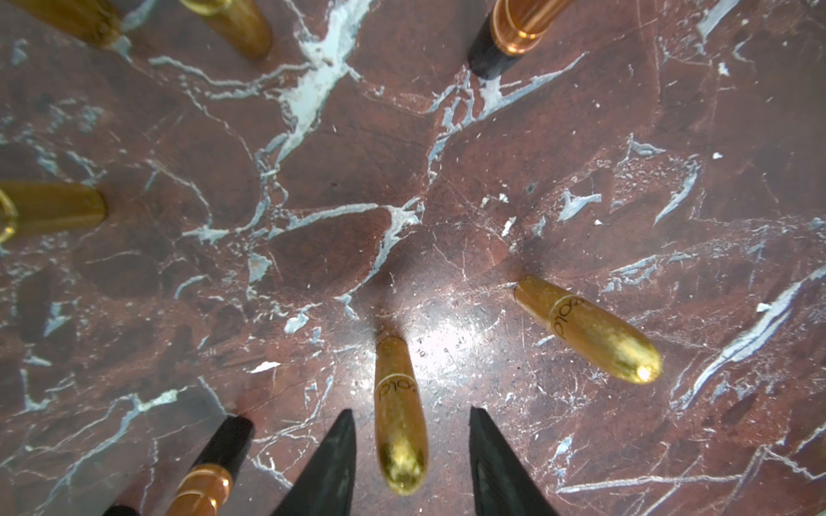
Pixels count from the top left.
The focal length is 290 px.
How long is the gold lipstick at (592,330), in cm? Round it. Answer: 7 centimeters
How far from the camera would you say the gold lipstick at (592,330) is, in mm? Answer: 106 millimeters
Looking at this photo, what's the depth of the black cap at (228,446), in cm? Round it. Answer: 14 centimeters
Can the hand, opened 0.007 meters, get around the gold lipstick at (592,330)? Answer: no
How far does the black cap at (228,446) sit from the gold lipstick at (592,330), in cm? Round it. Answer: 17 centimeters
